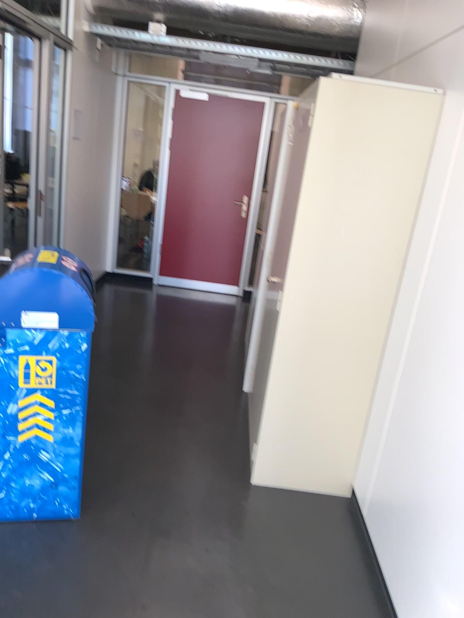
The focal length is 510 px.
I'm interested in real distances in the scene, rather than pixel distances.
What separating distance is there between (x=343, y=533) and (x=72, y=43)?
3.72 meters

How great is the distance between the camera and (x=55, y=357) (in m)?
1.94

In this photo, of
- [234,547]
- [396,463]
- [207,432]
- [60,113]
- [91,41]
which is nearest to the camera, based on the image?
[396,463]

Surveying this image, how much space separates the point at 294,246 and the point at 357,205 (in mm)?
316

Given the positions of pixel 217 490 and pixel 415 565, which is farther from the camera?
pixel 217 490

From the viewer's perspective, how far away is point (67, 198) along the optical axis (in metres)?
4.26

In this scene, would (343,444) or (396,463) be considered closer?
(396,463)

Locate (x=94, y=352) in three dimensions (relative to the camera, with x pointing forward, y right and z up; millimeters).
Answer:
(3820, -1030, -336)

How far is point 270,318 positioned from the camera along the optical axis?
253cm

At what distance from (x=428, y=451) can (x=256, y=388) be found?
4.71 ft

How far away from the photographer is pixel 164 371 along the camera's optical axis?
146 inches

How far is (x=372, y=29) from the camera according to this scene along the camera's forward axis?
10.9 feet

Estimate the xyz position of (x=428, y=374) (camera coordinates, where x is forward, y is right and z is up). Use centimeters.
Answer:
(182, 69, -24)

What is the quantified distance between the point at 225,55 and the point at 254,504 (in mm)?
3419

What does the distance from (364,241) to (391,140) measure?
427 mm

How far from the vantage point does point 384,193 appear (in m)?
2.18

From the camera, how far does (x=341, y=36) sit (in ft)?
12.9

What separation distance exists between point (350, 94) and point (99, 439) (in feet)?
6.85

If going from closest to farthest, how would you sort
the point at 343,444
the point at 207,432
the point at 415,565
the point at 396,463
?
1. the point at 415,565
2. the point at 396,463
3. the point at 343,444
4. the point at 207,432

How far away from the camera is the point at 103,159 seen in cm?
484

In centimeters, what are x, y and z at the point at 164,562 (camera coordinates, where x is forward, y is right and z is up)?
(202, -27, -100)

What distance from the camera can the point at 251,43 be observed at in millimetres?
4086
